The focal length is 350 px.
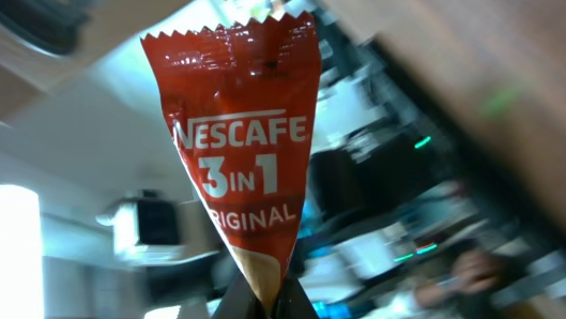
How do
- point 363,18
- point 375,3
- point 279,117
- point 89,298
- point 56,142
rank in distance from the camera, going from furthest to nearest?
point 89,298 → point 56,142 → point 363,18 → point 375,3 → point 279,117

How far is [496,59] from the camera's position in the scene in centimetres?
22.1

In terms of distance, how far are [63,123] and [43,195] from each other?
21.88 inches

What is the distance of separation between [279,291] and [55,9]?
1.009ft

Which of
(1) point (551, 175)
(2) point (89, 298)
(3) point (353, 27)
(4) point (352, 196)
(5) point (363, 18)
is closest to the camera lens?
(1) point (551, 175)

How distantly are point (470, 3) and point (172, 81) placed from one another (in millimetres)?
208

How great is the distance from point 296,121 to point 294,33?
2.0 centimetres

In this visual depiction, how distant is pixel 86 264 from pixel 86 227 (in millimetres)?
269

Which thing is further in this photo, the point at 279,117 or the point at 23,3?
the point at 23,3

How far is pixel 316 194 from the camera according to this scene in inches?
12.76

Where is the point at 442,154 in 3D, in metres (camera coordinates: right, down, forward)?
(0.143, -0.004, 0.318)

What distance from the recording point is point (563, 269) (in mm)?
259

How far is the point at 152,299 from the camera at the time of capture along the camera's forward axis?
30.6 cm

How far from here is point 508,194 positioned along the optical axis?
11.22 inches

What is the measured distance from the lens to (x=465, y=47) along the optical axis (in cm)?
24.4

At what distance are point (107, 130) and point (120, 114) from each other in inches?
5.77

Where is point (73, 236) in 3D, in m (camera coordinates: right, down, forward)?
(-1.494, 0.546, 2.396)

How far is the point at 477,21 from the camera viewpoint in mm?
216

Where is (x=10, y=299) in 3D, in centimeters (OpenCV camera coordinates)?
(-123.5, 63.3, 150.7)

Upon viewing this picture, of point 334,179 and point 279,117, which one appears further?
point 334,179

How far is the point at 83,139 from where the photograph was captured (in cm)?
217.9

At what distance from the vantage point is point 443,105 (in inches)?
13.41

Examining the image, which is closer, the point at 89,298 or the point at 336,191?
the point at 336,191
